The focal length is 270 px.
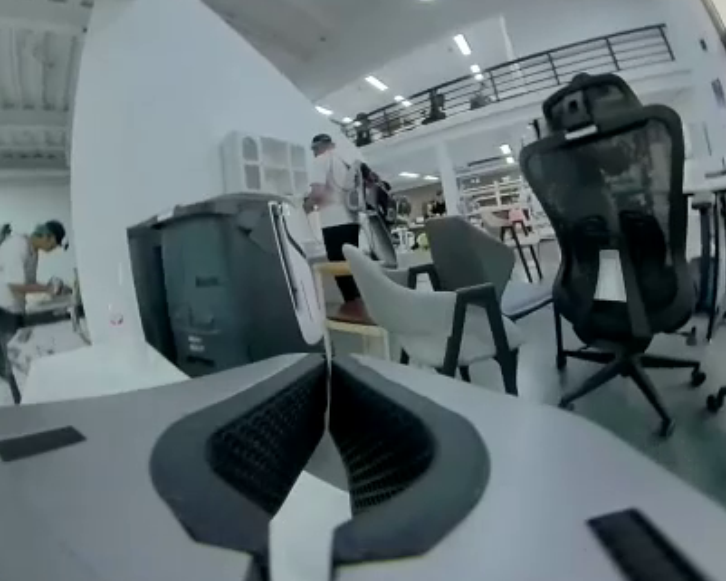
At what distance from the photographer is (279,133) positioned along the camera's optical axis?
2.80 metres

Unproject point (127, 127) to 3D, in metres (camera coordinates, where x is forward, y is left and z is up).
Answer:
(0.904, 1.176, 0.756)

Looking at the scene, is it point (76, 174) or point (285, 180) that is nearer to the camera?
point (76, 174)

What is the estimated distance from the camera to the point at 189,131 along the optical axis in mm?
1852

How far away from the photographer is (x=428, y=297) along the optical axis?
72.2 cm

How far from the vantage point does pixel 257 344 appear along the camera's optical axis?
1119 millimetres

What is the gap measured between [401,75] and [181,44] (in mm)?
5556

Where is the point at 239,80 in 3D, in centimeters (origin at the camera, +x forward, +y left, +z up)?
(227.7, 136.3, 231.1)

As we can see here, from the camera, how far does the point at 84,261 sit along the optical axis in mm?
856

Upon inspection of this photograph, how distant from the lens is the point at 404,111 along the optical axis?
5592 millimetres

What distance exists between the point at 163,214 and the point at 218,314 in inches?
19.41

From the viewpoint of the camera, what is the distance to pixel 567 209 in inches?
30.81

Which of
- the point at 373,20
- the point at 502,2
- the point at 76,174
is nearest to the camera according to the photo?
the point at 76,174

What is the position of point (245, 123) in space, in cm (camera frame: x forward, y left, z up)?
(238.4, 125.2, 174.7)

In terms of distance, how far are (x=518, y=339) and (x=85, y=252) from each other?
5.579ft

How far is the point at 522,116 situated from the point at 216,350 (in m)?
5.80

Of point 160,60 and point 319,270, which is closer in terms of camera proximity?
point 319,270

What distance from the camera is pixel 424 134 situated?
203.98 inches

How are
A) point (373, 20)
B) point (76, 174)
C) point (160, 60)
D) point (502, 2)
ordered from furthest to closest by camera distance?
point (373, 20)
point (502, 2)
point (160, 60)
point (76, 174)

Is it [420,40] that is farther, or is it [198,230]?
[420,40]

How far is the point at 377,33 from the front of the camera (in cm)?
449.3

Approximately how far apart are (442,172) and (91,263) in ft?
18.47

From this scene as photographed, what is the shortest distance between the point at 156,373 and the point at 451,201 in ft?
18.03
